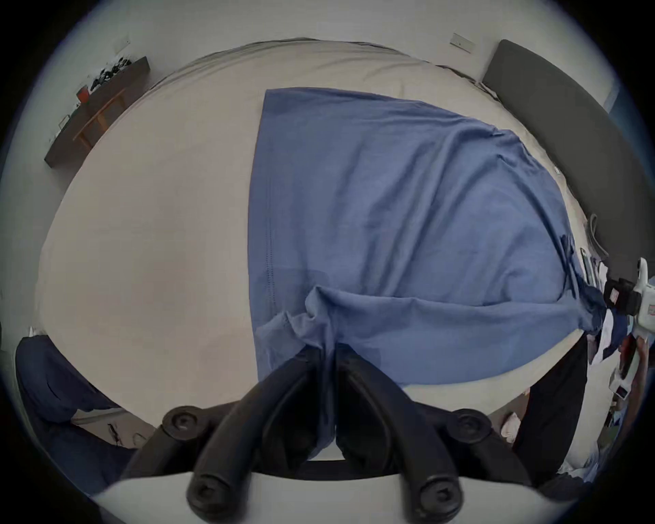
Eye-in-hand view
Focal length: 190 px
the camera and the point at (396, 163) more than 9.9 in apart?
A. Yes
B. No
B
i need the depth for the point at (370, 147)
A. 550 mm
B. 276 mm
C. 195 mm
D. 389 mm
C
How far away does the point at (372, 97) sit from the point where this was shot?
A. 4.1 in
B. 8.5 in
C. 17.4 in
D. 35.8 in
B
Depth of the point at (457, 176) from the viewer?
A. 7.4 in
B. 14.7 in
A
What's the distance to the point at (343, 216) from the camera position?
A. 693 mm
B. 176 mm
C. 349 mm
B
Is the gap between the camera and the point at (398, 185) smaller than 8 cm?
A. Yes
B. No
B
